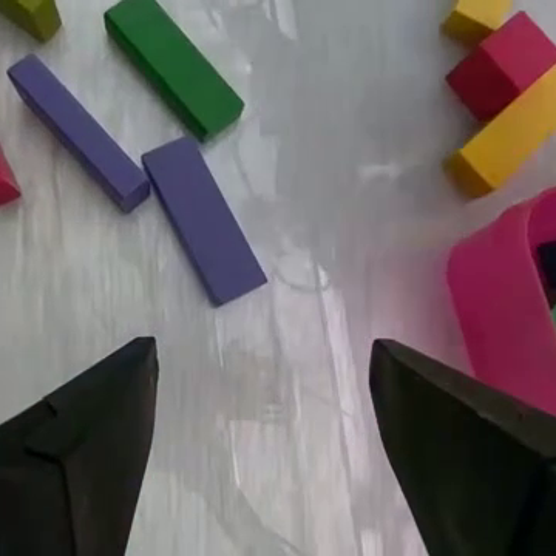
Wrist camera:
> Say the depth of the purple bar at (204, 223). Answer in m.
0.225 meters, roughly.
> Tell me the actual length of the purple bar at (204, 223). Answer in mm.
Estimated 75 millimeters.
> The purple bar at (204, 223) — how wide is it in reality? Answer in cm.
I'd estimate 2.6 centimeters.
